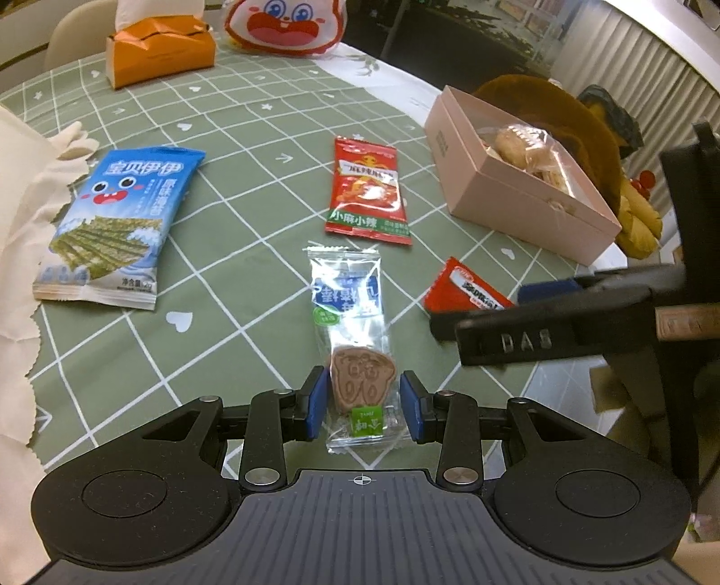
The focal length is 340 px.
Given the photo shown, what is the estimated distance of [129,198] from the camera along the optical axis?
180mm

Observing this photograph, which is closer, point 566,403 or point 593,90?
point 566,403

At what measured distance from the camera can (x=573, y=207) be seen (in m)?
0.270

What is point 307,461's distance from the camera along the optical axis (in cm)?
14.2

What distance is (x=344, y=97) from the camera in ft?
1.291

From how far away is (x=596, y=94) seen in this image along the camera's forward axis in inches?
53.11

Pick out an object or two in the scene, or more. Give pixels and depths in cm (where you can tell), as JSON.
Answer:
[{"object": "orange tissue box", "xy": [157, 48], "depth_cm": 28.4}, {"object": "brown plush toy", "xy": [584, 130], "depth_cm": 61.2}, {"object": "cartoon-face bag", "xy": [283, 27], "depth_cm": 41.1}, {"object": "white cloth bag", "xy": [17, 225]}, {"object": "pink box", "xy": [518, 198], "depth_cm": 27.0}, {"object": "clear cookie packet", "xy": [353, 341]}]

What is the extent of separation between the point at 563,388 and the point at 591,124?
2.476 feet

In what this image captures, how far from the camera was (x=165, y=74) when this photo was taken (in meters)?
0.330

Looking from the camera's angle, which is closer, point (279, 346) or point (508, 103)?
point (279, 346)

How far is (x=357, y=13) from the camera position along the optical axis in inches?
67.89

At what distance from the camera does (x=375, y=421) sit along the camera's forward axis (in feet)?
0.464

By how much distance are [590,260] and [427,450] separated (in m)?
0.310

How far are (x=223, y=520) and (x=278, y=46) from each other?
616mm

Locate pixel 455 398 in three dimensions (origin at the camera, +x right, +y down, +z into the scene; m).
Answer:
(0.029, 0.031, 0.098)

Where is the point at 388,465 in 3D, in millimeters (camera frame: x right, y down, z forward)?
(13, 80, 147)

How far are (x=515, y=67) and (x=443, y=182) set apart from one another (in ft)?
6.313
